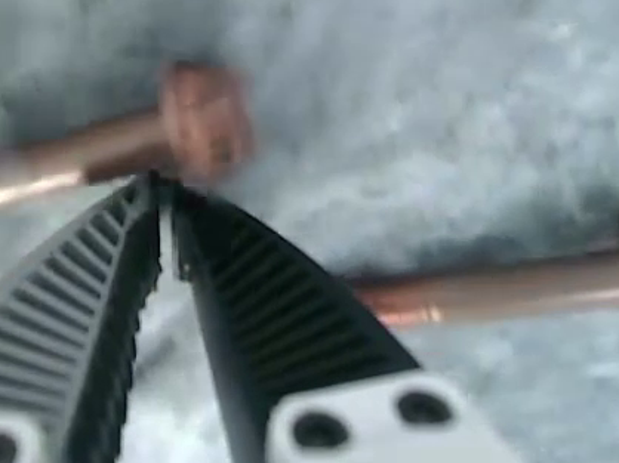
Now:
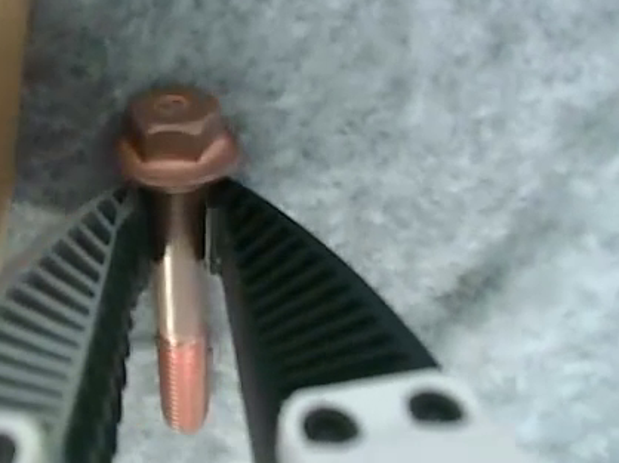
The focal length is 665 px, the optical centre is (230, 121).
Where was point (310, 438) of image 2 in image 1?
on the gripper
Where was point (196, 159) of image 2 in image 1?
moved
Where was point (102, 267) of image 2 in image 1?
on the gripper
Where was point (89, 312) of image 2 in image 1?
on the gripper
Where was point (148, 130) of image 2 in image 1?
moved
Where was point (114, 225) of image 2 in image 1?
on the gripper
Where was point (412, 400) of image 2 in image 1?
on the gripper
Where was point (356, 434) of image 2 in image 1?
on the gripper
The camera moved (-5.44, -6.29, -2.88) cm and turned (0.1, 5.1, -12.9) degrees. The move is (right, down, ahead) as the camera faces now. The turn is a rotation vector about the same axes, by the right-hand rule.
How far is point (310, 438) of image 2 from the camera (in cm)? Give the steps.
Same point in image 1: it moves with the camera, so can't triangulate
Depth: about 7.4 cm
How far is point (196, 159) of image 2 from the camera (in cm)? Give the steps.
Same point in image 1: it moved, so can't triangulate
Depth: about 11.2 cm
